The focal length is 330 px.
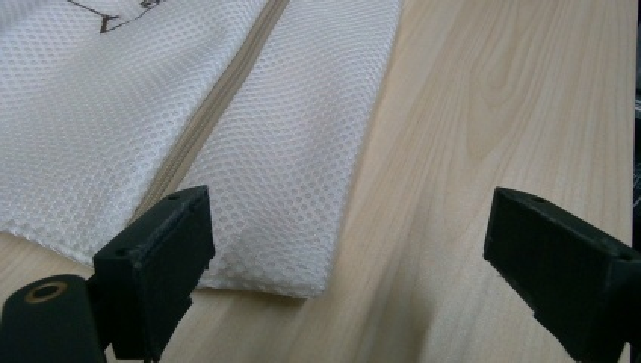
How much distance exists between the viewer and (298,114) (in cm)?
15.9

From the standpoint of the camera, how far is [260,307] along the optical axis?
0.375ft

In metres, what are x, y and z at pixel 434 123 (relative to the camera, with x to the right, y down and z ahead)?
(0.057, -0.028, 0.161)

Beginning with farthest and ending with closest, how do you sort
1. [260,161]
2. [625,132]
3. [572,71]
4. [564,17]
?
[564,17] > [572,71] > [625,132] > [260,161]

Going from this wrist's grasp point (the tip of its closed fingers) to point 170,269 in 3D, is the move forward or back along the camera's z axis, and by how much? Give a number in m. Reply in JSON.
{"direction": "back", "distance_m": 0.044}

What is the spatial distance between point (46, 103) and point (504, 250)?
7.86 inches

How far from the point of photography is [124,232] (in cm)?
6.7

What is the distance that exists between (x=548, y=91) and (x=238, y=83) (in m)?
0.167

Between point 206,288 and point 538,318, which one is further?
point 206,288

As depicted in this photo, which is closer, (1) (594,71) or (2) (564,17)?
(1) (594,71)

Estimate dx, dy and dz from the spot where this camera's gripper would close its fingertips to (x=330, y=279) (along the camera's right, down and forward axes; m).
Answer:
(-0.007, 0.030, 0.008)

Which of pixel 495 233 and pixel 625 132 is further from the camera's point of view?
pixel 625 132

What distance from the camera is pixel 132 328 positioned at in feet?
0.197

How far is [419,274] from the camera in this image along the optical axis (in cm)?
12.3

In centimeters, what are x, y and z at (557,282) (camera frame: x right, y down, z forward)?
(5.2, 2.2, 7.0)

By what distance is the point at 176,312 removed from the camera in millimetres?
71

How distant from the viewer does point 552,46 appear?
0.197 meters

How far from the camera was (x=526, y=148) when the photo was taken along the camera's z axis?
0.156 meters

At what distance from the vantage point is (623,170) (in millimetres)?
153

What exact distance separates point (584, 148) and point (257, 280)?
6.49 inches

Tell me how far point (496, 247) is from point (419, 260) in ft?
0.131

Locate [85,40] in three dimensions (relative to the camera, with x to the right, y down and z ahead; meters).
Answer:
(-0.128, -0.077, 0.178)

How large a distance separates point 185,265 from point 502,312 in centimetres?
11.0

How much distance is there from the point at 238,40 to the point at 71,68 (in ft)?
0.282

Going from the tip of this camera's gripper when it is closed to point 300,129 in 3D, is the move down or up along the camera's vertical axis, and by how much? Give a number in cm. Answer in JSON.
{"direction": "up", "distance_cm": 3.1}

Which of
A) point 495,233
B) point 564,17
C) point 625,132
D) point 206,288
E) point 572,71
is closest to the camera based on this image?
point 495,233

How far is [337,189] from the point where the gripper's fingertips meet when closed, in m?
0.027
